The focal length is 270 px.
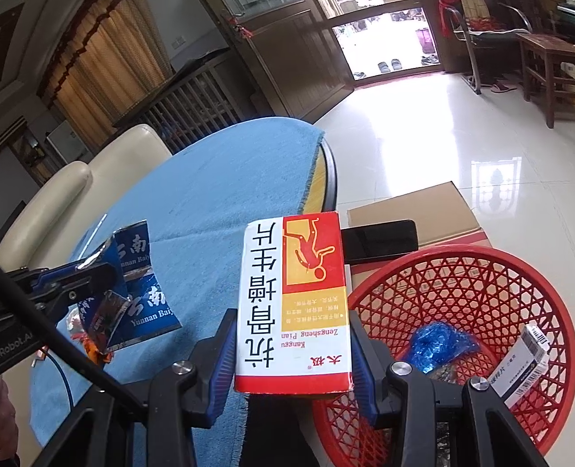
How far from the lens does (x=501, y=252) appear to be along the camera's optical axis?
0.677ft

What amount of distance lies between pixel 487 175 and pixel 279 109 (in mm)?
1428

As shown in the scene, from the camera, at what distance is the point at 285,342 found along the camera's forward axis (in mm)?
97

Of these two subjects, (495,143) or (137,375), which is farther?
(495,143)

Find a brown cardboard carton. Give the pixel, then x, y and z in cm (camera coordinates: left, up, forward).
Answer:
(417, 205), at (-23.6, 5.2, 45.7)

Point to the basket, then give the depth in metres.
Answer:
(461, 268), 0.240 metres

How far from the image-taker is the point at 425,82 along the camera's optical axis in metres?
1.86

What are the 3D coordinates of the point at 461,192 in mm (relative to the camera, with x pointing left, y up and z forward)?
(-736, 181, 977)

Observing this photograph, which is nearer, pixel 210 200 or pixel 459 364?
pixel 459 364

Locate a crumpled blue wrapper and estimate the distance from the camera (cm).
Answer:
(438, 341), 25.3 cm

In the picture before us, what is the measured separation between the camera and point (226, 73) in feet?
6.12

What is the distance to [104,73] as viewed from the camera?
2434 mm

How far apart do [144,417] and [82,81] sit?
4.31 meters

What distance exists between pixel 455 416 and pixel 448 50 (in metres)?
2.65

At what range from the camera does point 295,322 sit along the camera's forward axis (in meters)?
0.10

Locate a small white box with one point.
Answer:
(521, 363)

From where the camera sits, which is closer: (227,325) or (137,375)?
(227,325)

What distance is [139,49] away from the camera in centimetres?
220.7

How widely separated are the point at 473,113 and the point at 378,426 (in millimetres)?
1865

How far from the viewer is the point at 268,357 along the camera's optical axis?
9.5 centimetres

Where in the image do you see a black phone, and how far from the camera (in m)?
(381, 237), 0.444 m

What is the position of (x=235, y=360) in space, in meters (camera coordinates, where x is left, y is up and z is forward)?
(0.020, -0.050, 0.098)
